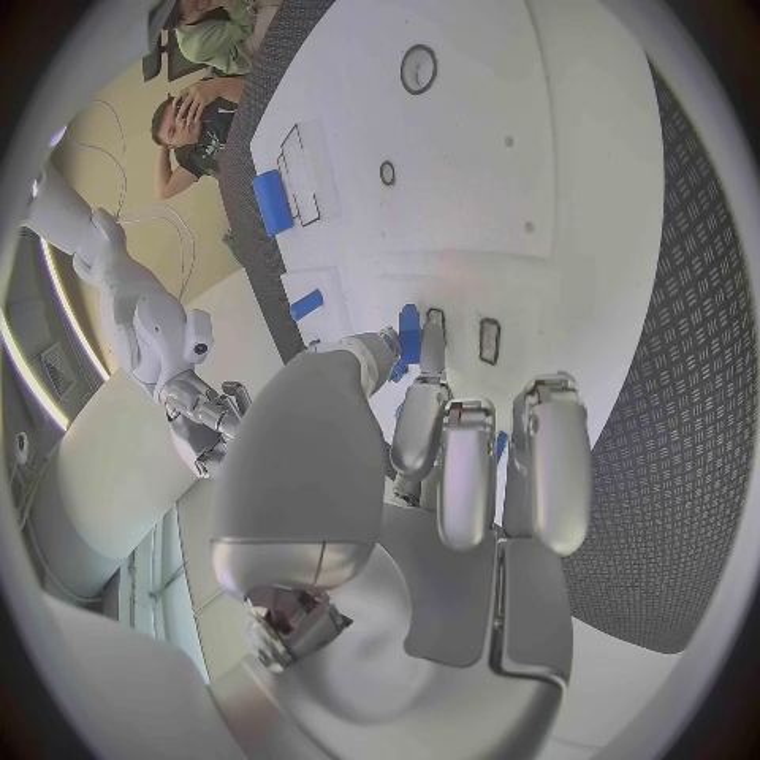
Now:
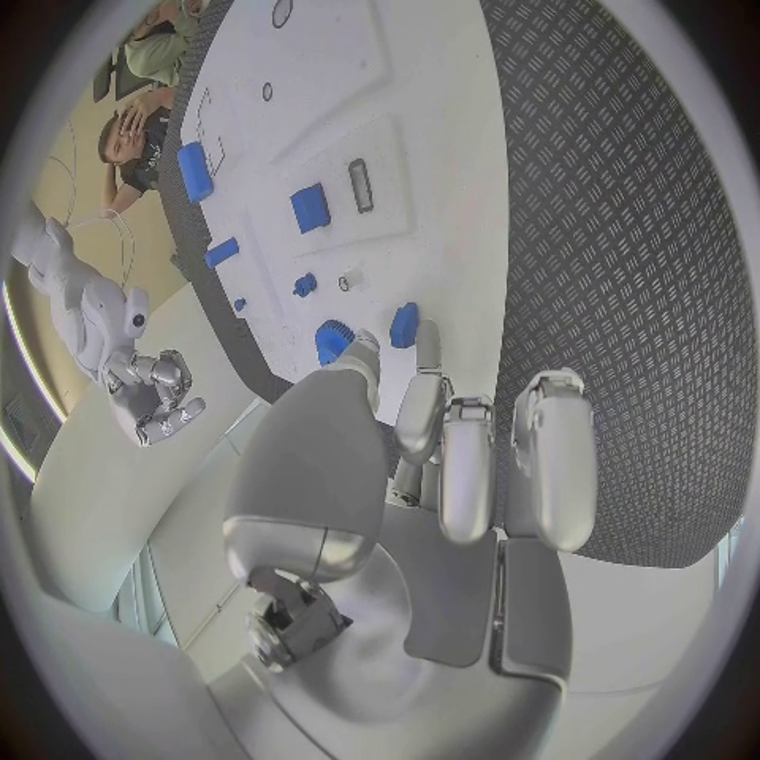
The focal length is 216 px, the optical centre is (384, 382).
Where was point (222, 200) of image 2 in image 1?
[305, 244]
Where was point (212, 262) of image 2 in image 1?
[297, 317]
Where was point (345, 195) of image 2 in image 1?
[468, 335]
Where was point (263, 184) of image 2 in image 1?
[364, 262]
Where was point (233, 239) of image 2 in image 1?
[317, 292]
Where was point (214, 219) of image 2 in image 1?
[293, 259]
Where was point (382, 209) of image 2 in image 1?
[503, 367]
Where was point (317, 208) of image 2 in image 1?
[437, 336]
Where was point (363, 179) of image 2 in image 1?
[493, 336]
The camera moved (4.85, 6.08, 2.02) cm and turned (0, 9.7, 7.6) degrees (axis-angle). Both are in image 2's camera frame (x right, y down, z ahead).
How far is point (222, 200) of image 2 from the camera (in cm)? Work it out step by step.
Match in image 1: (305, 244)
Lens distortion: too large to triangulate
Depth by eye ≈ 17.6 cm
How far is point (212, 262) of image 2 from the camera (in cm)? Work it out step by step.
Match in image 1: (297, 317)
Lens distortion: too large to triangulate
Depth by eye ≈ 16.8 cm
